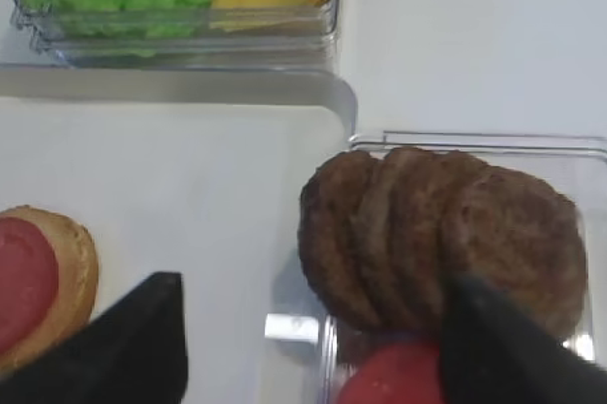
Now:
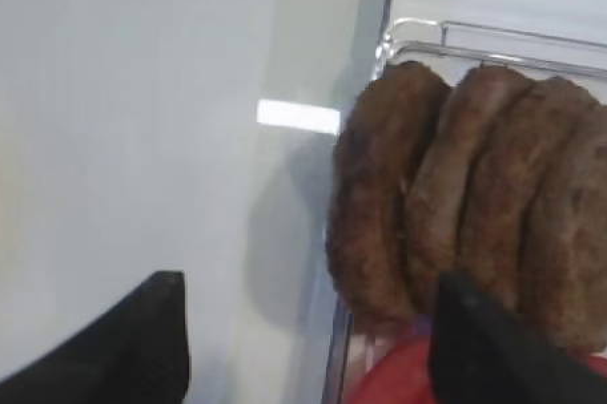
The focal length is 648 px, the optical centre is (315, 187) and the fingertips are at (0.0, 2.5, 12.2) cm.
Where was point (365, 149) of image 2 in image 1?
[316, 190]
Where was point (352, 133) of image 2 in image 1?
[310, 184]
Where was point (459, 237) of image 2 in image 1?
[391, 245]
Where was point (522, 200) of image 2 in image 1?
[431, 219]
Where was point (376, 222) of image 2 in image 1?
[329, 235]
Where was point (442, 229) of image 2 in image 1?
[378, 241]
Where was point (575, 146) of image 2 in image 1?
[467, 185]
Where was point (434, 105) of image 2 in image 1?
[370, 171]
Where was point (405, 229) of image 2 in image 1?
[355, 246]
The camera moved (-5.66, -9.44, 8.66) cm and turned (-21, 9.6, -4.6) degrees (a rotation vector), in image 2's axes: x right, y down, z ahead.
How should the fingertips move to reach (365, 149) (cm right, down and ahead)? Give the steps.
In image 1: (316, 190)
Lens distortion: small
With the camera's turn undone = (316, 190) rotated by (21, -9.6, 4.6) degrees = (211, -65)
Parallax in y = -65 - 149 = -214 px
Pixels from centre = -65 - 187 = -252 px
Depth = (focal length · move down - pixels from centre · move ahead) / parallax = (648 · (-9.44) - (-252) · 8.66) / (-214) = (-6117.12 - (-2182.32)) / (-214) = -3934.8 / (-214) = 18.4 cm
Right of the camera = (x - centre x) · depth / focal length = (365 - 315) · 18.4 / 648 = 1.4 cm
Down from the camera = (y - centre y) · depth / focal length = (149 - 187) · 18.4 / 648 = -1.1 cm
Offset = (right, down, depth) - fingertips = (1.4, -1.1, 18.4) - (0.0, 2.5, 12.2) = (1.4, -3.6, 6.2) cm
Would the fingertips close on that exact spot? no
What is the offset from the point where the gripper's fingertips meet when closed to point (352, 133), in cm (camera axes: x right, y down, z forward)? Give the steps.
In image 1: (310, 184)
Lens distortion: small
With the camera's turn undone = (310, 184) rotated by (21, -9.6, 4.6) degrees = (205, -73)
Parallax in y = -73 - 133 = -206 px
Pixels from centre = -73 - 187 = -260 px
Depth = (focal length · move down - pixels from centre · move ahead) / parallax = (648 · (-9.44) - (-260) · 8.66) / (-206) = (-6117.12 - (-2251.6)) / (-206) = -3865.52 / (-206) = 18.8 cm
Right of the camera = (x - centre x) · depth / focal length = (352 - 315) · 18.8 / 648 = 1.1 cm
Down from the camera = (y - centre y) · depth / focal length = (133 - 187) · 18.8 / 648 = -1.6 cm
Offset = (right, down, depth) - fingertips = (1.1, -1.6, 18.8) - (0.0, 2.5, 12.2) = (1.1, -4.1, 6.6) cm
Would the fingertips close on that exact spot? no
